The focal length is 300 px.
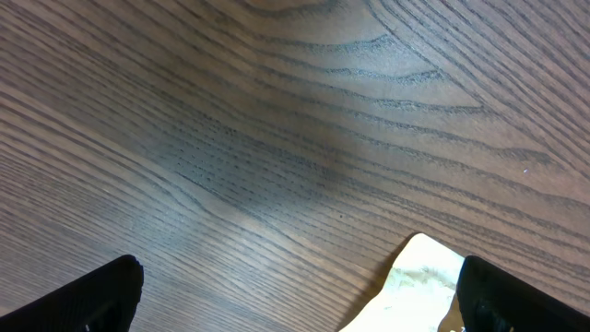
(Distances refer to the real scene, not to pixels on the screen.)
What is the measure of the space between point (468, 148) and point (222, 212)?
0.15 meters

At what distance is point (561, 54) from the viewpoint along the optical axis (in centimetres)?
14.9

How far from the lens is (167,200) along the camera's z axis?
180mm

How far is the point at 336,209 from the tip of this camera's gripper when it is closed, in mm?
91

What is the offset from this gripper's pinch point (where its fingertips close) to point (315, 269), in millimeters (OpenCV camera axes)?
(14, 35, 105)

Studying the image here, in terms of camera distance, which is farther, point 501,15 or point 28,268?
point 28,268

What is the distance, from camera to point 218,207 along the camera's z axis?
18.2 cm

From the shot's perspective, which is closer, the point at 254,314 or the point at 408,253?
the point at 408,253

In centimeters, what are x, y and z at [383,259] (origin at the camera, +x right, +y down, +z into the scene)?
(5.8, 6.1, 19.8)

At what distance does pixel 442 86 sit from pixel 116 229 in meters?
0.21

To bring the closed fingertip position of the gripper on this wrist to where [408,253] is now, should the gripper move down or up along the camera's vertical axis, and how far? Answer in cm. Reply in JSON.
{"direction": "down", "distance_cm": 2.2}

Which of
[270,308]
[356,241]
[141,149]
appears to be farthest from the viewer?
[270,308]

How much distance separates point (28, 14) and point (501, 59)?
23.2 centimetres

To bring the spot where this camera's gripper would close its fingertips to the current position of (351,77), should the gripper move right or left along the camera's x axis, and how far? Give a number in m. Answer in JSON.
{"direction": "right", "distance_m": 0.029}

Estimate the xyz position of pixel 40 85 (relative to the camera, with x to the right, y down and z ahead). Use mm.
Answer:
(-133, -42, 153)

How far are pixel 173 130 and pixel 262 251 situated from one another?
92 millimetres

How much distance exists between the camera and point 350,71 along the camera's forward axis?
0.499ft

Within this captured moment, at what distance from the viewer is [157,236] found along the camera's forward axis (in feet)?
0.62

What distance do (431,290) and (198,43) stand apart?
0.696ft

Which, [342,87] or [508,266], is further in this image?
[508,266]

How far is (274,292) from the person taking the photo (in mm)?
208

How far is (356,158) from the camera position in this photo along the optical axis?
17.0 centimetres

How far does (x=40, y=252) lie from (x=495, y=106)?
29.0 centimetres

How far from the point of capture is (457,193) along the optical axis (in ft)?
0.59

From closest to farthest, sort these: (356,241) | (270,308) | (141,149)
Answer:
1. (141,149)
2. (356,241)
3. (270,308)

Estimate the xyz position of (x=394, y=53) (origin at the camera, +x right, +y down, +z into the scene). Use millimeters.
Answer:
(49, -57, 149)

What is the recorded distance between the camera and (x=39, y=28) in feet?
0.47
